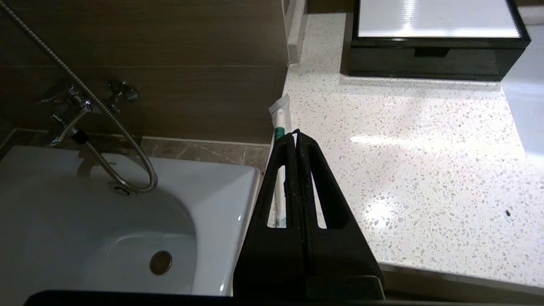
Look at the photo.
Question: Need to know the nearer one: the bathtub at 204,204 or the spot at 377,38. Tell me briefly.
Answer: Looks like the spot at 377,38.

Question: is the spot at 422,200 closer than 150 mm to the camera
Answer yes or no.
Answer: no

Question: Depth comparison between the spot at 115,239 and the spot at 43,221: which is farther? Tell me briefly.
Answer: Probably the spot at 115,239.

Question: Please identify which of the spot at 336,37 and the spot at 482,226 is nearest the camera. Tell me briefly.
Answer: The spot at 482,226.

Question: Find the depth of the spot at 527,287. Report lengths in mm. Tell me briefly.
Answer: About 267 mm.

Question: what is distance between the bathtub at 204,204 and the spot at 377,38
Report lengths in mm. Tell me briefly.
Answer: ~466 mm

